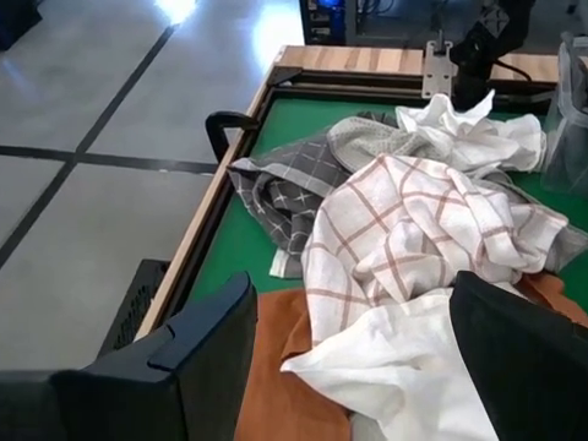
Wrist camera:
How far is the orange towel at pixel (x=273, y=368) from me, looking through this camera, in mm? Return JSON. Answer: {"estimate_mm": 436}
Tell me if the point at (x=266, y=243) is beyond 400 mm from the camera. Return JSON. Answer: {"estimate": true}
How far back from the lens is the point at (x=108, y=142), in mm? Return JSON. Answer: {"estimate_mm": 2106}
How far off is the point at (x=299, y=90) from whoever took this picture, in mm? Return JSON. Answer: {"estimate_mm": 766}
